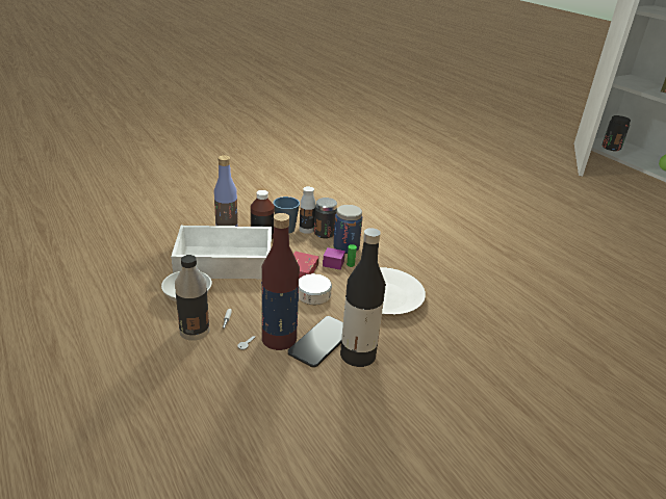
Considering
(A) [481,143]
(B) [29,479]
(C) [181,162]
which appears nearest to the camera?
(B) [29,479]

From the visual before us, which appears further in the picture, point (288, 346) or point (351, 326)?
point (288, 346)

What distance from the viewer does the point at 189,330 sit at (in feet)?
3.94

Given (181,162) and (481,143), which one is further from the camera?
(481,143)

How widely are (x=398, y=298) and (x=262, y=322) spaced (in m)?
0.36

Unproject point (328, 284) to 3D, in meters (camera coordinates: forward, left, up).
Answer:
(1.361, 0.011, -0.083)

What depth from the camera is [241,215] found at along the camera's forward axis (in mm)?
1688

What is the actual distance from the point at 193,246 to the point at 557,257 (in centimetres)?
100.5

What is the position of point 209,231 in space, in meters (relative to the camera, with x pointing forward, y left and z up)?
(1.502, 0.324, 0.048)

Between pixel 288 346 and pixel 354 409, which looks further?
pixel 288 346

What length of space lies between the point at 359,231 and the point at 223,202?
14.48 inches

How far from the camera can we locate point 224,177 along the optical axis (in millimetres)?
1479

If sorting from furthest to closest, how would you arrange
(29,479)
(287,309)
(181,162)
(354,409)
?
(181,162) → (287,309) → (354,409) → (29,479)

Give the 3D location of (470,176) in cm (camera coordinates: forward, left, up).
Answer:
(203.8, -49.2, 26.2)

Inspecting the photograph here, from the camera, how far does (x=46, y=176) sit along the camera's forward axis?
1.82 m

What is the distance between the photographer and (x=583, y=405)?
1.13m

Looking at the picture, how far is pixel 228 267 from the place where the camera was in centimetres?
139.7

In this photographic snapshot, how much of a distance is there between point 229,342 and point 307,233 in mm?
497

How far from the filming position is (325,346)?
1.21 meters

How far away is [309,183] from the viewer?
1.90 meters

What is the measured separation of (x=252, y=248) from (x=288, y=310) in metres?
0.41

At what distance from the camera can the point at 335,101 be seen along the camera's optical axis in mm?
2667

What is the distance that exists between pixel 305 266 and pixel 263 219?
0.20 metres
